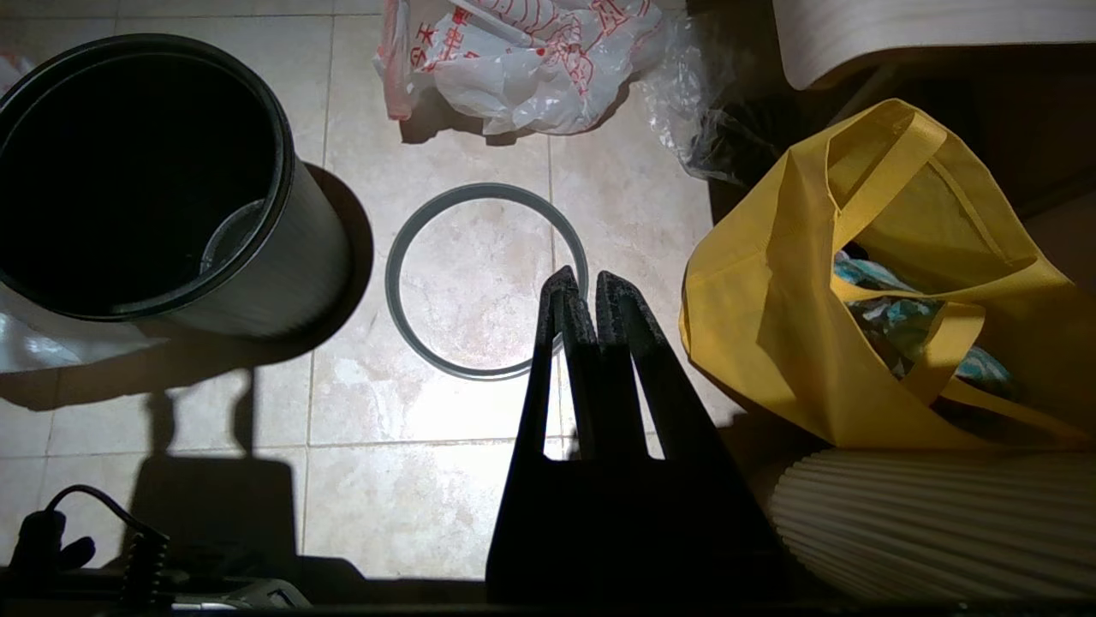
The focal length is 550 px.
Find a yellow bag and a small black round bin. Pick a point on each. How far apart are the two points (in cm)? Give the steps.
Yellow bag: at (880, 182), depth ≈ 41.0 cm
Small black round bin: at (169, 219), depth ≈ 64.5 cm
Gap in the image plane ≈ 69.6 cm
Depth gap = 64.5 - 41.0 = 23.5 cm
Straight-line distance = sqrt(gap in the image plane^2 + depth gap^2) = sqrt(69.6^2 + 23.5^2) = 73.5 cm
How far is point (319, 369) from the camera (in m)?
0.71
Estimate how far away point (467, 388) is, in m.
0.71
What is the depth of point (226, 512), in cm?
66.2
